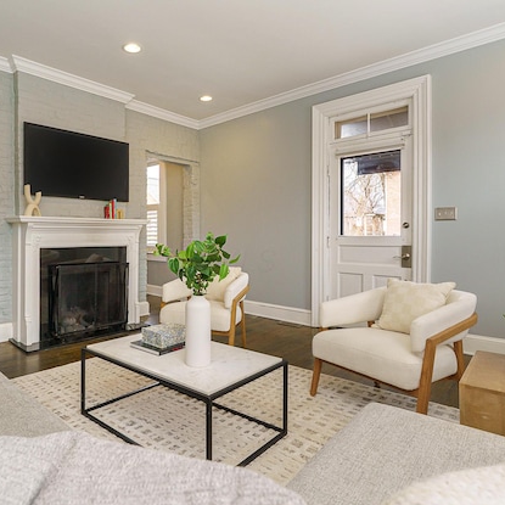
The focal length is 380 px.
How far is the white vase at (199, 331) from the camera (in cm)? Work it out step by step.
Endpoints: (198, 295), (198, 368)
True span ≈ 36.6 cm
Span in pixels = 368 − 295 = 73 px
Distance = focal length × true span ÷ span in pixels = 380 × 36.6 ÷ 73 = 190.5 cm
